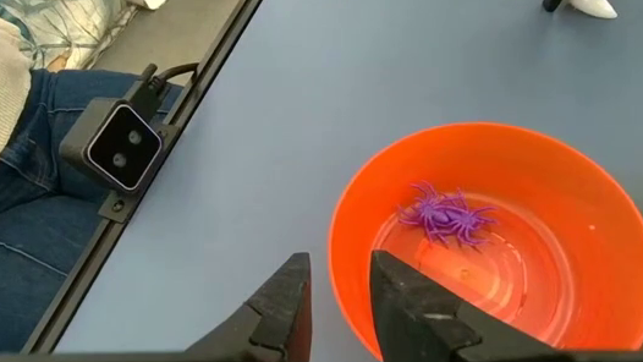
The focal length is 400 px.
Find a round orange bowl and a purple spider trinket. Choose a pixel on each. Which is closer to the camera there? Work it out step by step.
Round orange bowl: pixel (559, 275), depth ≈ 17.7 cm
Purple spider trinket: pixel (439, 213), depth ≈ 20.0 cm
Depths: 17.7 < 20.0
Answer: round orange bowl
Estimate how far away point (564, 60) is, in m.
0.23
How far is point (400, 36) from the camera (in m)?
0.28
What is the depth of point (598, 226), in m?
0.16
